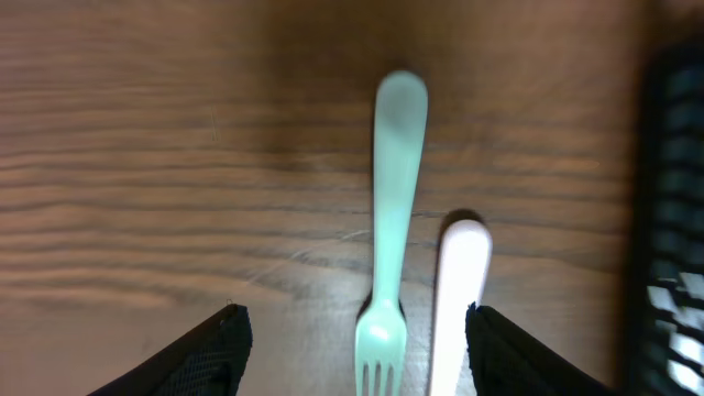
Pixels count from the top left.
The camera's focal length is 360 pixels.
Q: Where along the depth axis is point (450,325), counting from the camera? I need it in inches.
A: 6.9 in, roughly.
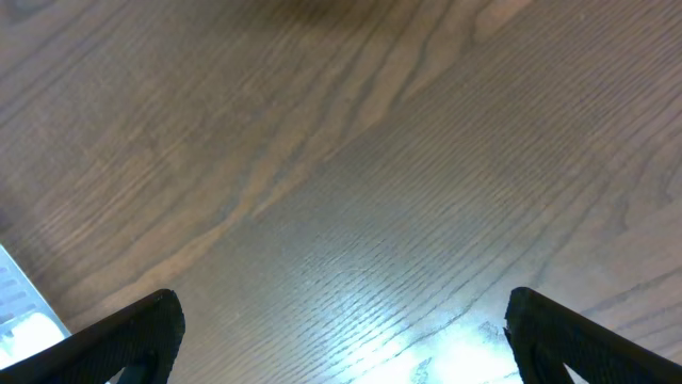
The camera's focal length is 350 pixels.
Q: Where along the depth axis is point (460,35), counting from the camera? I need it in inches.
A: 10.0 in, roughly.
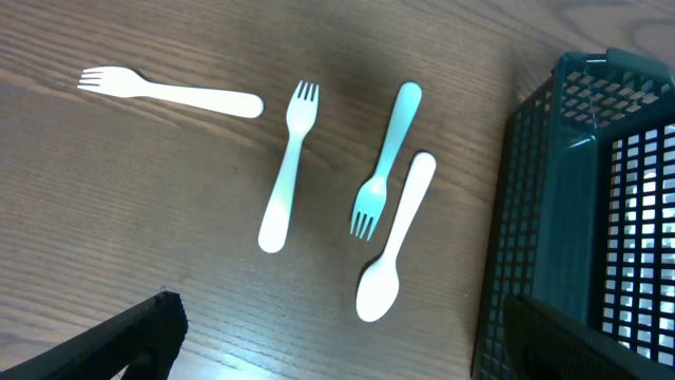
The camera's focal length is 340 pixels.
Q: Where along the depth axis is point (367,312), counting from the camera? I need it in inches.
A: 11.4 in, roughly.
